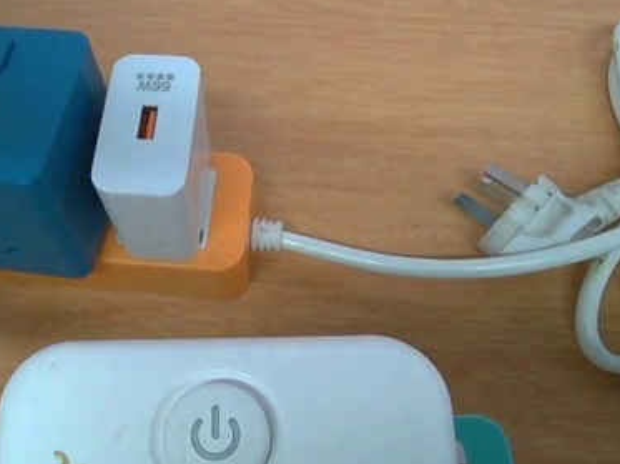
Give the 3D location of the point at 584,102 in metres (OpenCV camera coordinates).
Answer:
(0.117, -0.055, 0.303)

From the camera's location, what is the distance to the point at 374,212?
0.907ft

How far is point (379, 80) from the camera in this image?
0.306 metres

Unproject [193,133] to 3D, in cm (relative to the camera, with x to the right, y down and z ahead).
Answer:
(-3.5, -2.9, 19.7)

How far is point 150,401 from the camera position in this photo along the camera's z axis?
78 millimetres

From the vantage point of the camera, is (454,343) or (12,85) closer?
(12,85)

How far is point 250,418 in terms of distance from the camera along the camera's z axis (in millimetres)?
78

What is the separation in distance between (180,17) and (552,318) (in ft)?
0.708

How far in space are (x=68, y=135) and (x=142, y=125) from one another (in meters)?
0.022

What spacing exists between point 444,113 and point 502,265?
0.085 meters

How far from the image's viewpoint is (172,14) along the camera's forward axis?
321mm

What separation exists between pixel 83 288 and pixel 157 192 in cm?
9.2

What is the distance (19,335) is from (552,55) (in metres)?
0.262

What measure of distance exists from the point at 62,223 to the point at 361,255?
112 mm

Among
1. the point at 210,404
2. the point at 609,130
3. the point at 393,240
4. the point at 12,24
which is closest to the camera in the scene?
the point at 210,404

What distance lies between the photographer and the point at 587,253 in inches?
9.48

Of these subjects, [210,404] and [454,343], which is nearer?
[210,404]

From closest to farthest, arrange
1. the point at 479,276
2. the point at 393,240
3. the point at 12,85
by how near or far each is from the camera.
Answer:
the point at 12,85
the point at 479,276
the point at 393,240

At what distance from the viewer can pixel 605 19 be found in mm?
324

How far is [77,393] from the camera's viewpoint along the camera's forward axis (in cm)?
7.8

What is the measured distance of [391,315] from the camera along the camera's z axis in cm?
25.7

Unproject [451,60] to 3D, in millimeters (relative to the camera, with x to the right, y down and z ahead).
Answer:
(63, -77, 312)

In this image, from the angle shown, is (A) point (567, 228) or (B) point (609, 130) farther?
(B) point (609, 130)
